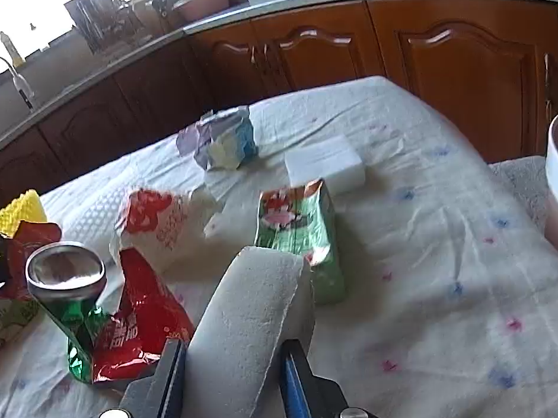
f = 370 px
How far should the jaws open to grab the crumpled wrapper located at x=222, y=140? [cm] Just the number.
5.5

the depth at the white foam block located at x=245, y=329? [cm] Just the number.
11.9

Compare the depth of the red-white bag located at x=156, y=222 and the green can located at x=67, y=282. Which is farther?
red-white bag

Which is farther from the spot the photo was taken from, the green carton located at x=302, y=234 or the crumpled wrapper located at x=222, y=140?
crumpled wrapper

